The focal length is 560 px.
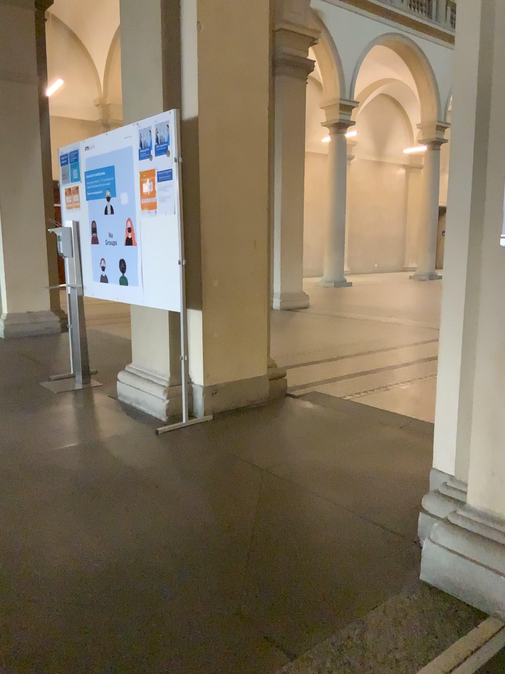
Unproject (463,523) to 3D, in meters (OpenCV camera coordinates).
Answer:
(0.69, 0.64, 1.84)

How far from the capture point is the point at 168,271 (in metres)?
3.71

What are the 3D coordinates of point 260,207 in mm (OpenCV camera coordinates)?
(62, -836, 3865)

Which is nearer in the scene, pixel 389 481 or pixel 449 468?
pixel 449 468

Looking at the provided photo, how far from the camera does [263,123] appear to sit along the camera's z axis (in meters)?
3.77

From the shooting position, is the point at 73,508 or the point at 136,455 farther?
the point at 136,455

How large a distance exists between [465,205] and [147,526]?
1795 millimetres

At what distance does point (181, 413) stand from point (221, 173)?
1573 millimetres

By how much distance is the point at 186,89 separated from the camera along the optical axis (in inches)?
140

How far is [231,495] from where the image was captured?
103 inches

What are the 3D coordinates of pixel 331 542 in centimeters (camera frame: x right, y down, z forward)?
(31, 83, 219)

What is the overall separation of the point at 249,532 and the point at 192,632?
2.04 ft

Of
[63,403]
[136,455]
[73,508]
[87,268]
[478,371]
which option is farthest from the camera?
[87,268]

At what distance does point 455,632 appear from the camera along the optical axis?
1.70 meters

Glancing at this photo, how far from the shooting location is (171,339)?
3654mm

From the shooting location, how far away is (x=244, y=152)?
371 centimetres

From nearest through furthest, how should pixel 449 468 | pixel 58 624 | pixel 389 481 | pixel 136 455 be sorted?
pixel 58 624, pixel 449 468, pixel 389 481, pixel 136 455

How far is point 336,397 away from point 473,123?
2.53 m

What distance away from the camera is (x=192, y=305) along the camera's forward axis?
378 centimetres

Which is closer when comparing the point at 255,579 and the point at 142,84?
the point at 255,579

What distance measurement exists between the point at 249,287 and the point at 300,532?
1991 millimetres

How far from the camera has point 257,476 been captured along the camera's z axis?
2.81 metres

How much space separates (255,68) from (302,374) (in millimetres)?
2422
